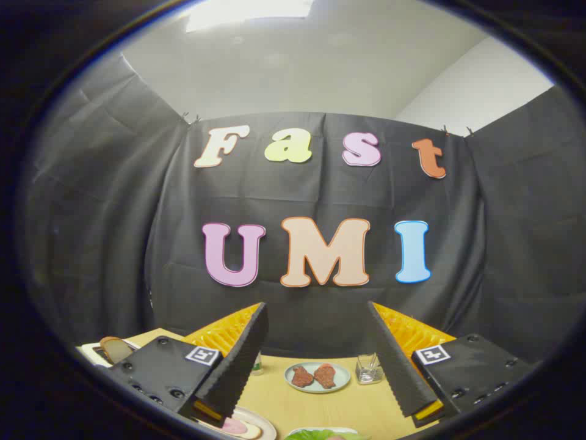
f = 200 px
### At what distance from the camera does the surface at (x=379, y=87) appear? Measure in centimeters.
151.2

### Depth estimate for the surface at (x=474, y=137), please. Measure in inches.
29.1

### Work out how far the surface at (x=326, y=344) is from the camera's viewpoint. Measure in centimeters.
66.9

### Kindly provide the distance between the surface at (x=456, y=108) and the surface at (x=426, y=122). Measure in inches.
17.6

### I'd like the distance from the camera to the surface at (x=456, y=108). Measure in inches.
35.2

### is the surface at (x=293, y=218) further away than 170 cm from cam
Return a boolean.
false

